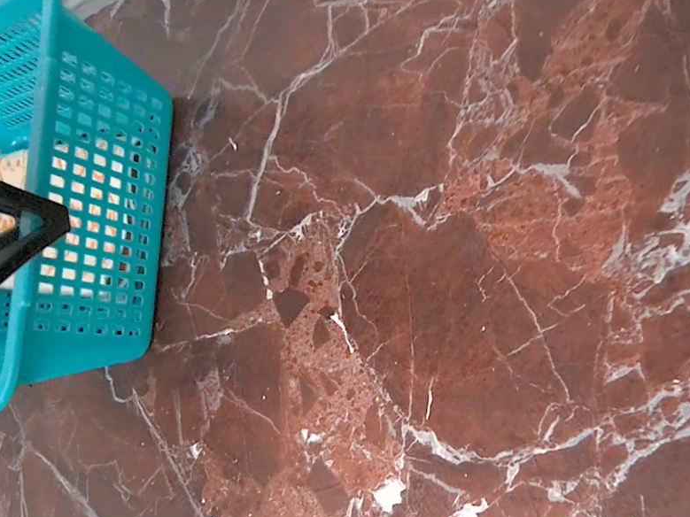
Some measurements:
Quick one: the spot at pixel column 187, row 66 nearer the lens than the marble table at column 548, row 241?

No

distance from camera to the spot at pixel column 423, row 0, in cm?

~34.9 centimetres

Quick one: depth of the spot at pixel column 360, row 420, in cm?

~33.6 centimetres

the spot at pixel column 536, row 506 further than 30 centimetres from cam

No

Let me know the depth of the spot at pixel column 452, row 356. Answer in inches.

~11.8 inches

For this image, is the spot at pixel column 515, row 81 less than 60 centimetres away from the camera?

Yes

